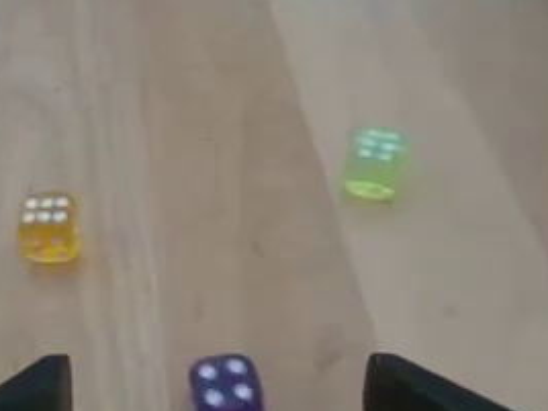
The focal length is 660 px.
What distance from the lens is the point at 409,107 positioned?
0.221m

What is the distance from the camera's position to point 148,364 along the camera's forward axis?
0.498 feet

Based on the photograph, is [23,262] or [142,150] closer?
[23,262]

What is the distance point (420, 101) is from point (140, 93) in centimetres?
9.0

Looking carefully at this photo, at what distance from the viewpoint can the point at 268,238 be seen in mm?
181

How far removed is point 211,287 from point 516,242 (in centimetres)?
7.9

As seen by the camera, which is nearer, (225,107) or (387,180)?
(387,180)

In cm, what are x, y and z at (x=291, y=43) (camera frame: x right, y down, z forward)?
(0.5, -5.7, 24.6)

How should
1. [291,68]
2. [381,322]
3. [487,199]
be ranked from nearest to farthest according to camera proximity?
[381,322], [487,199], [291,68]

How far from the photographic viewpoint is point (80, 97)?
8.83 inches

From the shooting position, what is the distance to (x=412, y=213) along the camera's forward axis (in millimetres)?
188

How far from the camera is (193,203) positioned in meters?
0.189

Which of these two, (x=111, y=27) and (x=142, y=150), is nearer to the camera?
(x=142, y=150)

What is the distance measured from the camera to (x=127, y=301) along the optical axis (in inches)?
6.48

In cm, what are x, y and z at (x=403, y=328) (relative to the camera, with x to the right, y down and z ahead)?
(3.0, 2.9, 16.2)

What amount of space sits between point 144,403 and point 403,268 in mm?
74

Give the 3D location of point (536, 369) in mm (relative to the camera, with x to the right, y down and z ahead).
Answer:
(57, 37, 156)

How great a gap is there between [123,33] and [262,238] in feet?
0.379

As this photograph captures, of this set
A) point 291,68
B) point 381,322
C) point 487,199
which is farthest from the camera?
point 291,68

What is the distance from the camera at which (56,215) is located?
165 millimetres

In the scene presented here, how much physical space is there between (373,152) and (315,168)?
21mm

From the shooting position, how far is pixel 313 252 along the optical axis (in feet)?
0.582

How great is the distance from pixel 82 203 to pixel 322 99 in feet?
0.279
